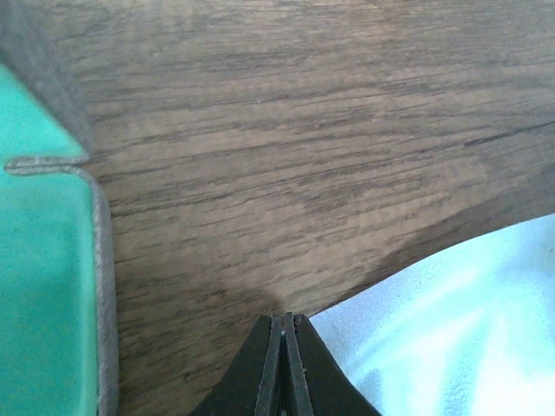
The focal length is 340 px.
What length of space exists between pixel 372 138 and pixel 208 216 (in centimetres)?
6.6

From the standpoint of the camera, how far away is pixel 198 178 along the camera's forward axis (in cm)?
10.8

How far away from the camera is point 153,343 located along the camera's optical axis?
0.092 metres

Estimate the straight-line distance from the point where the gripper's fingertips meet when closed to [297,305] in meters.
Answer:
0.011

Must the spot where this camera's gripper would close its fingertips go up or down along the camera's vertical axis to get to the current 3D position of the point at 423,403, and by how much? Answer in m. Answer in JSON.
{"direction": "down", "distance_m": 0.022}

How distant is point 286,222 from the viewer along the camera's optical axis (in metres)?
0.110

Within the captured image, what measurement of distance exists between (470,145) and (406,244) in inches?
2.10

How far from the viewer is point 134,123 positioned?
108 millimetres

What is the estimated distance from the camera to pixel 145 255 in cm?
9.8

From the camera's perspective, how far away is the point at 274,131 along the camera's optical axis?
0.118m

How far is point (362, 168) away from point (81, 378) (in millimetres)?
102

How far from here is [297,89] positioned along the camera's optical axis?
12.5cm

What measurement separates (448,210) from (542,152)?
0.057 meters

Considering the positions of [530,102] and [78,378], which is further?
[530,102]

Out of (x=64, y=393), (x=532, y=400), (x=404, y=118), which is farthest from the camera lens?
(x=404, y=118)

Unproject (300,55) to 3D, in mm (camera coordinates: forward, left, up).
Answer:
(129, -7, 59)

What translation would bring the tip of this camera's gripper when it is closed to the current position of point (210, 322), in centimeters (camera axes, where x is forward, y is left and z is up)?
(0.1, 2.1, 0.3)

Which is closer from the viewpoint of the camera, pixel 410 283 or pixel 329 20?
pixel 410 283

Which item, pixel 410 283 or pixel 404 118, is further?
pixel 404 118

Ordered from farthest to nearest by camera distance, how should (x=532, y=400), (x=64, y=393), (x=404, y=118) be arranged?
(x=404, y=118), (x=532, y=400), (x=64, y=393)

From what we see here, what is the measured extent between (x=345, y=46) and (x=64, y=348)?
13.9cm

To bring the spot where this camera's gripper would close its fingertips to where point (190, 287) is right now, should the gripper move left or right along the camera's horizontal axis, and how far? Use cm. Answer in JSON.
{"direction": "left", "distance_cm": 2.7}

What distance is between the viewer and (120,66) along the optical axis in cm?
11.3

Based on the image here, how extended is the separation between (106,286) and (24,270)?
0.026m

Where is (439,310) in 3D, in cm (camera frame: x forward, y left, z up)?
(10.7, -5.0, -3.2)

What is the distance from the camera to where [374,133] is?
12.6cm

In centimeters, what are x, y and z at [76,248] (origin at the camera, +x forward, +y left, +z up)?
(8.8, 5.3, -1.0)
